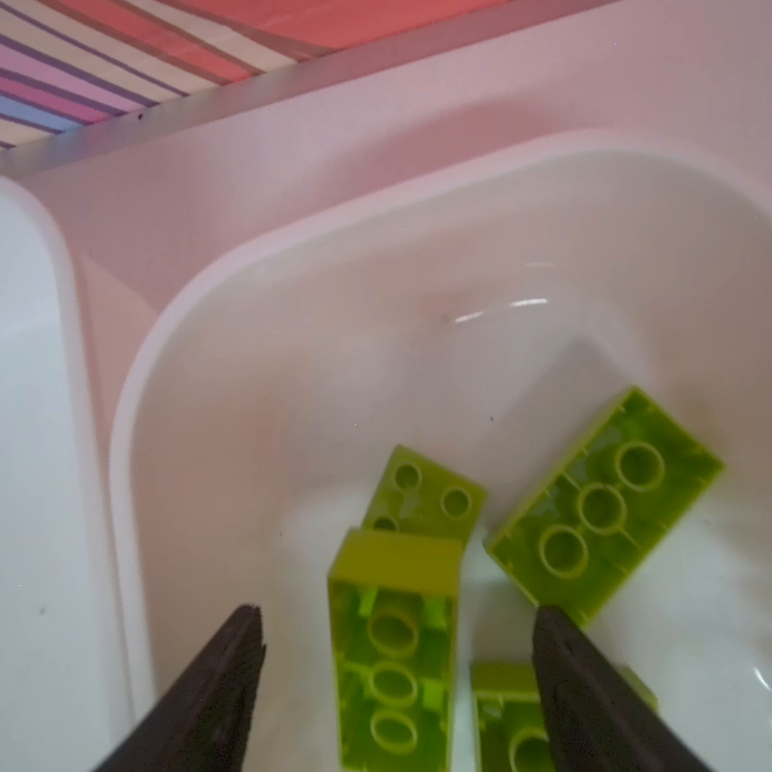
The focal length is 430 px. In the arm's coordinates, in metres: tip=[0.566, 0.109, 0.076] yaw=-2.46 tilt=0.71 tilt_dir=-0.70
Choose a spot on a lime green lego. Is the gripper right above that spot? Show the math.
Lime green lego: pixel (395, 641)
Spot straight below the gripper: (394, 615)
Error right in the picture ≈ 0.000 m
Error up in the picture ≈ -0.006 m
Picture right, in the arm's axes = (cos(yaw), sin(yaw)) = (cos(-2.46), sin(-2.46)) = (-0.777, -0.630)
Picture up, in the arm's axes = (-sin(yaw), cos(yaw)) = (0.630, -0.777)
Move = error right × picture right + error up × picture up = 0.000 × (-0.777, -0.630) + (-0.006) × (0.630, -0.777) = (-0.004, 0.005) m
Goal = tip + move = (0.566, 0.109) + (-0.004, 0.005) = (0.562, 0.114) m
Length of the move = √((-0.004)² + 0.005²) = 0.006 m
Lined up (within 0.02 m)? 0.006 < 0.02, so yes
